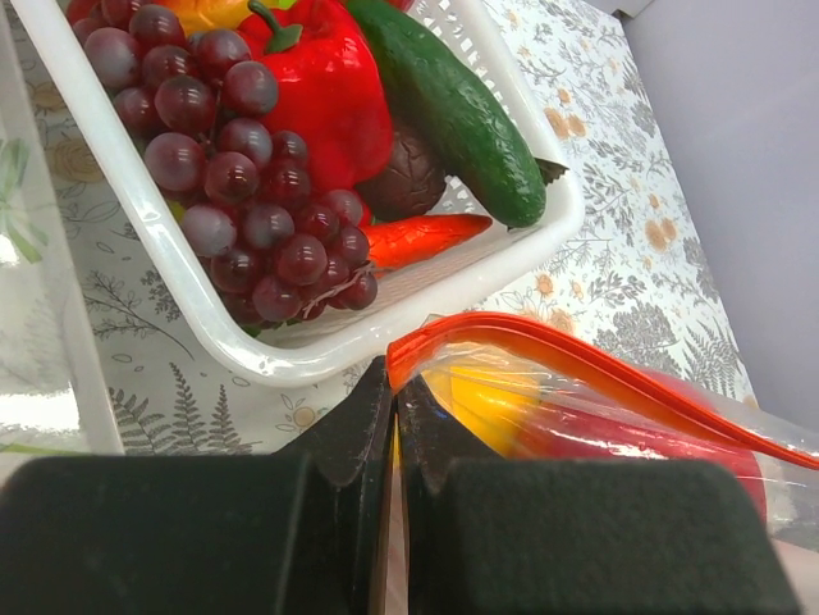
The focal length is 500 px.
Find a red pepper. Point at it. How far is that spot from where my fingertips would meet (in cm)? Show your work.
Where the fingertips would meet: pixel (394, 373), depth ≈ 14.9 cm
Red pepper: pixel (413, 240), depth ≈ 31.4 cm
Forward = object depth − fingertip depth = 31.4 − 14.9 = 16.5 cm
Right of the fingertips ≈ 1.0 cm
Down from the fingertips ≈ -6.3 cm
Total distance = √(forward² + right² + down²) = √(16.5² + 1.0² + (-6.3)²) = 17.7 cm
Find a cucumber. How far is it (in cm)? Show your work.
Position in the image: (430, 89)
Edges: (421, 130), (479, 79)
Span in pixels = √((479 − 421)² + (130 − 79)²) = 77 px
Real span ≈ 4.4 cm
Distance from the camera = focal length × real span / span in pixels = 500 × 4.4 / 77 = 28.6 cm
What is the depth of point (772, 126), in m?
0.620
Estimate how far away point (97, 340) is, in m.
0.245
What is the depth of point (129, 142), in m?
0.175
